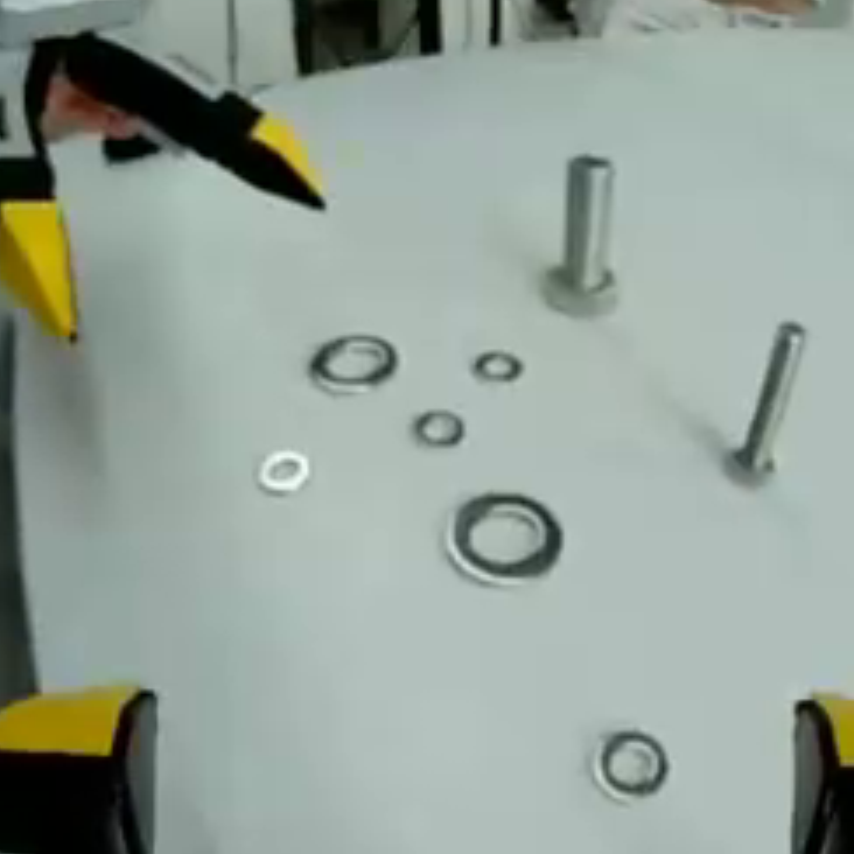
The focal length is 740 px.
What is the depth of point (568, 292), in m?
0.32
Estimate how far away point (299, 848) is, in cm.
15.0
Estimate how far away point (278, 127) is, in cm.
30.4
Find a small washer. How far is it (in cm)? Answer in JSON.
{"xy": [355, 362], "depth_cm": 29.7}
